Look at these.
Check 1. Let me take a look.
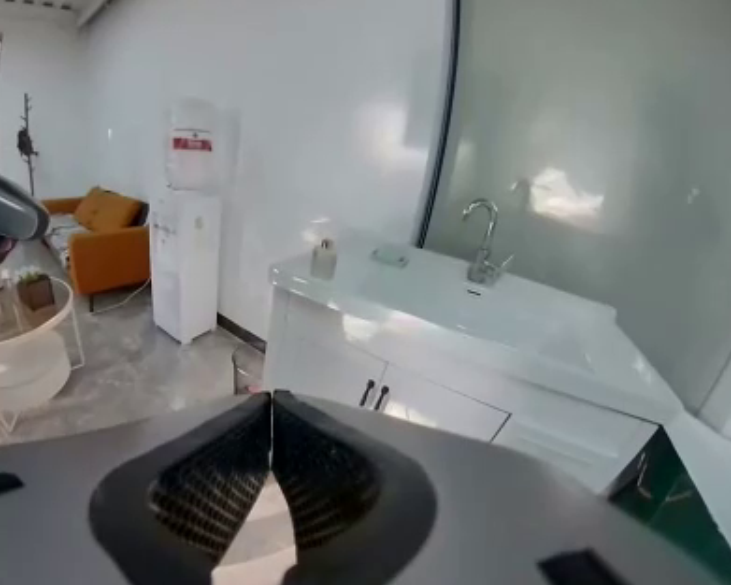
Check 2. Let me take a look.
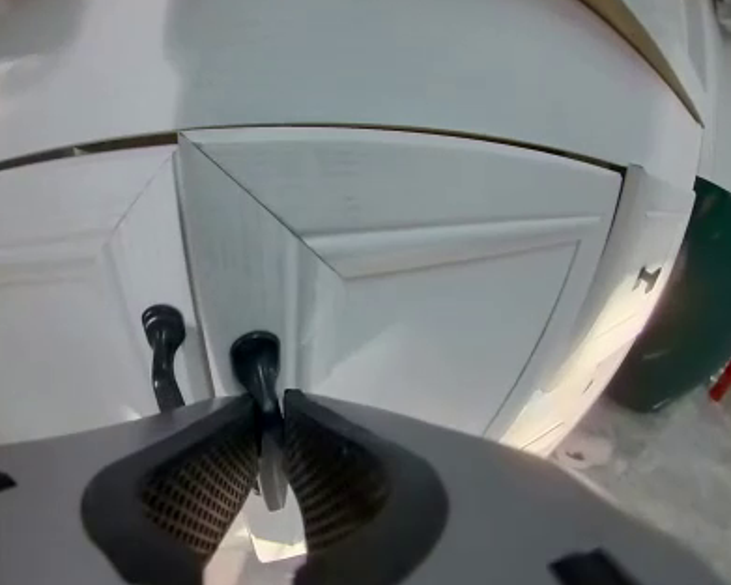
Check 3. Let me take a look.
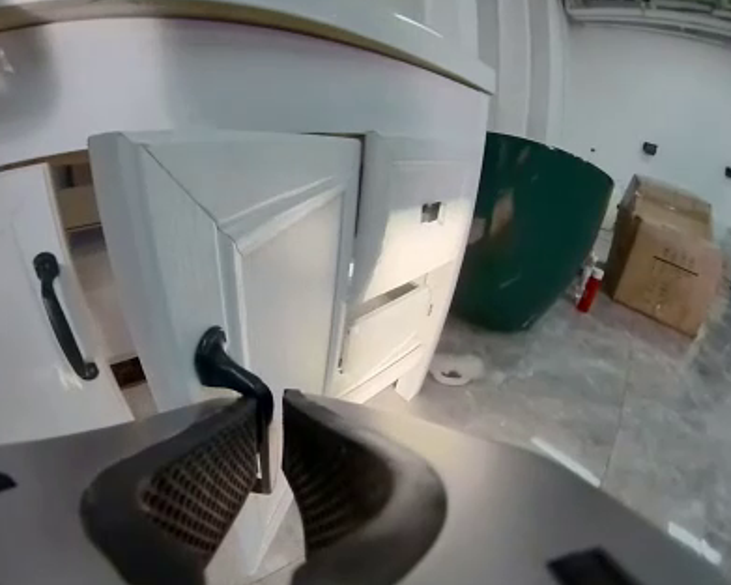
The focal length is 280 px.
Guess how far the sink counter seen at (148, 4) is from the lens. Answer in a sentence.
The distance between the lens and the sink counter seen at (148, 4) is 84 millimeters.
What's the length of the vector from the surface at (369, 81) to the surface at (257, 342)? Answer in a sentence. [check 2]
Taking depth into account, the surface at (369, 81) and the surface at (257, 342) are 119 millimeters apart.
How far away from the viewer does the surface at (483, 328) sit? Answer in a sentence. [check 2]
From the look of it, the surface at (483, 328) is 185 millimeters from the camera.
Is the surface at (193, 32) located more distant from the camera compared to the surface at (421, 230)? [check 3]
No.
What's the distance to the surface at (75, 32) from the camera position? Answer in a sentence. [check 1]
Along the camera's viewing axis, the surface at (75, 32) is 1238 millimeters out.
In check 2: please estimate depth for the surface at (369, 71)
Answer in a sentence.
The surface at (369, 71) lies at roughly 82 millimeters from the camera.
